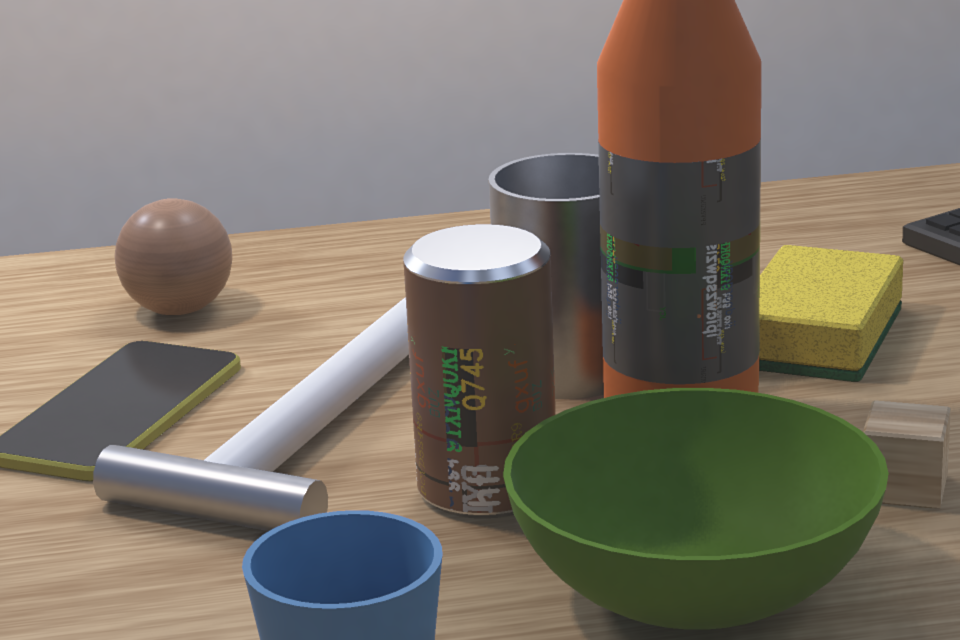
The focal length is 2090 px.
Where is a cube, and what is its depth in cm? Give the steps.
Location: (912, 450)
Opposite edges: (901, 505), (909, 403)
Size in the image = √((909 - 901)² + (505 - 403)²) = 102 px
Physical size ≈ 4.8 cm
Distance = focal length · physical size / size in the image = 2090 · 4.8 / 102 = 98.4 cm
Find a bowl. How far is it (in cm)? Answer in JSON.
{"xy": [695, 502], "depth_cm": 93.5}
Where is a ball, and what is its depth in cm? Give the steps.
Location: (173, 256)
Opposite edges: (132, 215), (214, 298)
Size in the image = √((214 - 132)² + (298 - 215)²) = 117 px
Physical size ≈ 6.6 cm
Distance = focal length · physical size / size in the image = 2090 · 6.6 / 117 = 117.9 cm
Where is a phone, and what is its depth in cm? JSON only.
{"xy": [115, 407], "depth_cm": 106.7}
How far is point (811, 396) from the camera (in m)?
1.06
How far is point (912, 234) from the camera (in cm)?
124.6
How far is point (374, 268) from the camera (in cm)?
125.8
